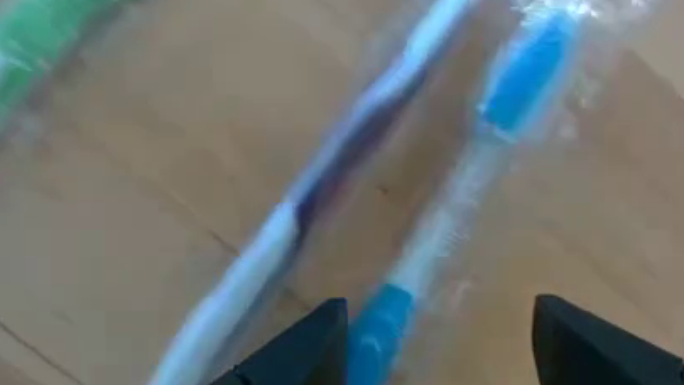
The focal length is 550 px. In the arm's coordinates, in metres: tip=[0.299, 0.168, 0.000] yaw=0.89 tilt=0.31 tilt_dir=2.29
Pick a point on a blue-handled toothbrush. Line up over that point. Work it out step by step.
Blue-handled toothbrush: pixel (419, 262)
Spot straight below the gripper: (444, 312)
Gap right in the image ≈ -0.005 m
Gap up in the image ≈ 0.011 m
Image right, in the arm's axes = (cos(yaw), sin(yaw)) = (cos(0.89), sin(0.89)) = (0.629, 0.777)
Image up, in the arm's axes = (-sin(yaw), cos(yaw)) = (-0.777, 0.629)
Move = gap right · image right + gap up · image up = -0.005 · (0.629, 0.777) + 0.011 · (-0.777, 0.629) = (-0.012, 0.003) m
Target = tip + move = (0.299, 0.168) + (-0.012, 0.003) = (0.287, 0.171) m
Length of the move = √((-0.012)² + 0.003²) = 0.012 m
Lined up before the move (within 0.02 m)? 0.012 < 0.02, so yes
